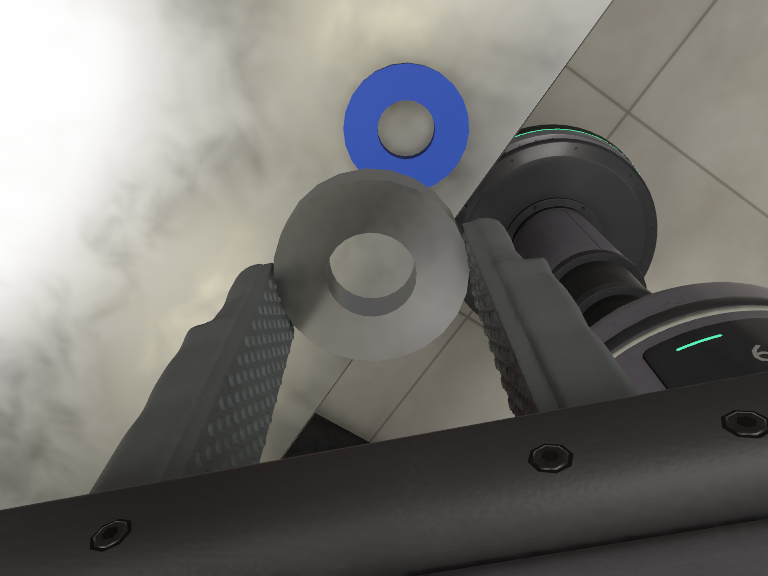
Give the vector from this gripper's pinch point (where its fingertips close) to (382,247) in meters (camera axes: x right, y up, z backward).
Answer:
(0.001, 0.033, -0.357)

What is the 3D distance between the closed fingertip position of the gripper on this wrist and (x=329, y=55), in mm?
348

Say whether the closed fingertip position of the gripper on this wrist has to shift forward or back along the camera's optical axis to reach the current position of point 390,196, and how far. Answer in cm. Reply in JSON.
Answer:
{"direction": "back", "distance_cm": 1.8}

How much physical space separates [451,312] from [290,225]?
53 millimetres

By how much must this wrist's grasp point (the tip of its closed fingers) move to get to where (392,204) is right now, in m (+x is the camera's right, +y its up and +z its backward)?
(0.005, 0.020, 0.017)

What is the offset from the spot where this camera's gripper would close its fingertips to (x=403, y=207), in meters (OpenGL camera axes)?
(0.008, 0.019, 0.017)

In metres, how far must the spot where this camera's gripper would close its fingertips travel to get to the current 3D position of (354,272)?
0.367

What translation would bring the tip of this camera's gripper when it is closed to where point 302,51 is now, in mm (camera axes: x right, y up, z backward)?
(-61, 181, -295)

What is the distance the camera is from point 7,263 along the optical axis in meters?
0.552

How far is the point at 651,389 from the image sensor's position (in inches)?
19.26

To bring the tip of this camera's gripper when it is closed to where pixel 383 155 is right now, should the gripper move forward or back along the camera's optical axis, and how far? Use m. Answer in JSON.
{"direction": "forward", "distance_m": 0.313}

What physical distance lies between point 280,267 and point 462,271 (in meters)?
0.052

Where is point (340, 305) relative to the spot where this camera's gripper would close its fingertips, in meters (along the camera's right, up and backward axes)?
(-0.010, -0.008, 0.005)

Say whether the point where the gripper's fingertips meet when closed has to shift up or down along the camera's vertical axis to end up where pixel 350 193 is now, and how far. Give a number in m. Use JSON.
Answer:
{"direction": "up", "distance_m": 0.023}

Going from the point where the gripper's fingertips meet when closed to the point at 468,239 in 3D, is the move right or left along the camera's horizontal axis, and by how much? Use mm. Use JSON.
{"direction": "right", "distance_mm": 25}

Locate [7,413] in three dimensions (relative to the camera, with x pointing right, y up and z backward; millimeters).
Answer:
(-374, -125, -614)

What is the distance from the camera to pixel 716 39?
1.305 meters

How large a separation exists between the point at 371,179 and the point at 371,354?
0.176ft

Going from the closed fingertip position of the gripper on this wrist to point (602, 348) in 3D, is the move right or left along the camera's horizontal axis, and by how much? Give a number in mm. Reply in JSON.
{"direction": "right", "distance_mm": 39}

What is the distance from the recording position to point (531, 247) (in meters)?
1.082
